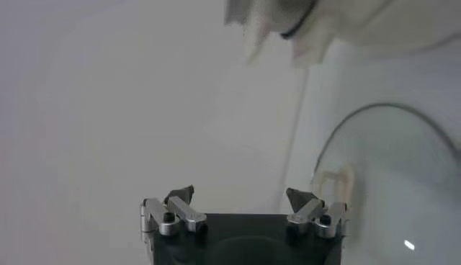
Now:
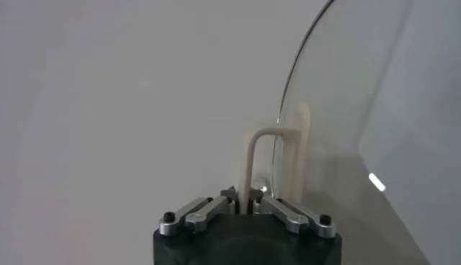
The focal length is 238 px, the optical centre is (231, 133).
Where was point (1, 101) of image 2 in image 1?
out of view
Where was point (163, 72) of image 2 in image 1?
[94, 151]
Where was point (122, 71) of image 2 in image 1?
[55, 146]
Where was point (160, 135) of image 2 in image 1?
[78, 212]
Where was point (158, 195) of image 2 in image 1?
out of view
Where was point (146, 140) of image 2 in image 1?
[62, 218]
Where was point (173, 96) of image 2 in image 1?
[100, 174]
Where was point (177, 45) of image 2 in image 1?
[112, 129]
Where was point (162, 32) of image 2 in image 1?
[100, 118]
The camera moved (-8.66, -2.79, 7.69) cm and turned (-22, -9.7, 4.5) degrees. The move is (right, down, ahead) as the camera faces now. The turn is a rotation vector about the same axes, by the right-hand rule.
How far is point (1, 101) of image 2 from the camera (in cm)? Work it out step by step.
Same point in image 1: out of view, so can't triangulate
Depth ≈ 60.2 cm
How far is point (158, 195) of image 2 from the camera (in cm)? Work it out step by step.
Same point in image 1: out of view, so can't triangulate
Depth ≈ 68.6 cm
